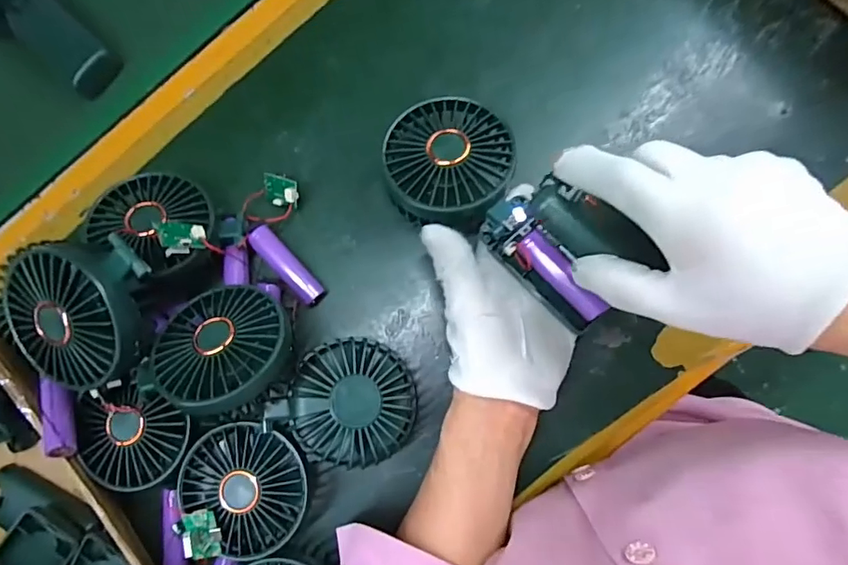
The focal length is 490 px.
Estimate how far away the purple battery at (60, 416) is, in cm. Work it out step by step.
Endpoints: (56, 382), (59, 458)
Real size ≈ 5.1 cm
Apparent size = √((59 − 56)² + (458 − 382)²) = 76 px
Depth = focal length × real size ÷ apparent size = 490 × 5.1 ÷ 76 = 32.9 cm
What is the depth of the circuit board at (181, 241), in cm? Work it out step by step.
Endpoints: (158, 239), (206, 239)
Real size ≈ 3.2 cm
Apparent size = 206 − 158 = 48 px
Depth = focal length × real size ÷ apparent size = 490 × 3.2 ÷ 48 = 32.7 cm
